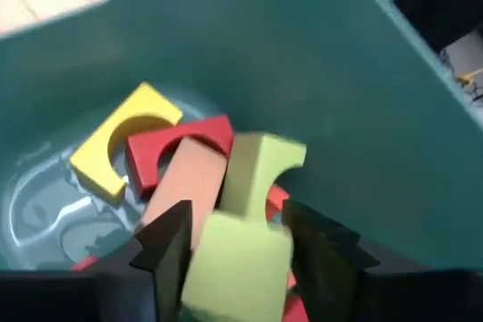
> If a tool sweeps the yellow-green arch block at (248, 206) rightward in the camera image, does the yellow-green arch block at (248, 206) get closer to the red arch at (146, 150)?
no
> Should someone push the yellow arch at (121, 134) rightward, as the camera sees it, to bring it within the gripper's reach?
yes
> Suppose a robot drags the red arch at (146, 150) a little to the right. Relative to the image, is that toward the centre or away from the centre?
toward the centre
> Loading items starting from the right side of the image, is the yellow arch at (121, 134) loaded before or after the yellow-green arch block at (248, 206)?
after
